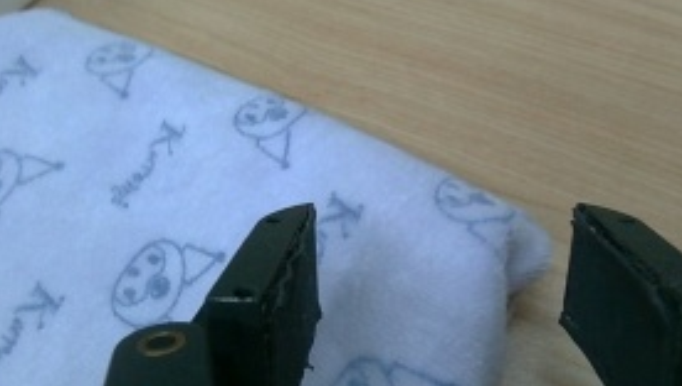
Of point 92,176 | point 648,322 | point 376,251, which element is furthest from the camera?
point 92,176

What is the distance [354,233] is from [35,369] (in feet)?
0.245

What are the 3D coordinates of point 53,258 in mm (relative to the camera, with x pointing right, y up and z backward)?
(-68, -16, -135)

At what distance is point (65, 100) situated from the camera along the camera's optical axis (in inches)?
6.40

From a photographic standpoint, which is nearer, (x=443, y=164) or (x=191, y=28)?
(x=443, y=164)

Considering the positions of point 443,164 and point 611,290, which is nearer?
point 611,290

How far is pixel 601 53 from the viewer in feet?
0.537

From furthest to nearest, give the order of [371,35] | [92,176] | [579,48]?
[371,35], [579,48], [92,176]

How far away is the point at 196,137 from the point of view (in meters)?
0.144

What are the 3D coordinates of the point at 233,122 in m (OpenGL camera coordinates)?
(-0.027, 0.018, -0.144)

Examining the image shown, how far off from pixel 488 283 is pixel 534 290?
0.112 ft

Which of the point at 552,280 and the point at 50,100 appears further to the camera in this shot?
the point at 50,100

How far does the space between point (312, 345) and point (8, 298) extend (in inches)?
2.99

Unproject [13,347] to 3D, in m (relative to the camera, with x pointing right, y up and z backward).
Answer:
(-0.072, -0.034, -0.125)

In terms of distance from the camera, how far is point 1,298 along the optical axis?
0.132 m

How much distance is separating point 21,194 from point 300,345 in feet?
0.331

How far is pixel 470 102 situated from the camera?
0.164 meters

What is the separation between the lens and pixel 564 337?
12.1cm

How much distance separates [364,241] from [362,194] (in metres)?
0.012

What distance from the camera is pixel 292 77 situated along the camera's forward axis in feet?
0.610

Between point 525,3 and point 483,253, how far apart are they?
11.6 centimetres

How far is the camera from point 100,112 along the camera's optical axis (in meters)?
0.157

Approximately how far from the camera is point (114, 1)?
23.2cm
